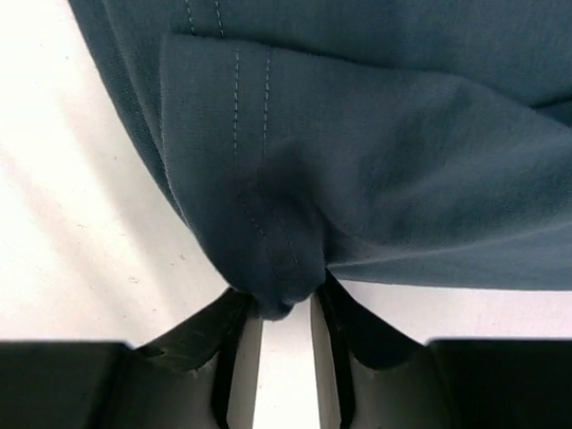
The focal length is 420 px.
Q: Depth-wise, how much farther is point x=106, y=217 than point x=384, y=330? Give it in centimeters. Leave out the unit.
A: 4.8
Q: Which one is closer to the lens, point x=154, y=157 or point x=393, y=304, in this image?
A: point x=154, y=157
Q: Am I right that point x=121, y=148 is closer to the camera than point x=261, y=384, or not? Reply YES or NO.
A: YES
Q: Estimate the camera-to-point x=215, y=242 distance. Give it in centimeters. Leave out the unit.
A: 11.9
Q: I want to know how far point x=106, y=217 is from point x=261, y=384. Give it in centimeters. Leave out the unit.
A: 11.9
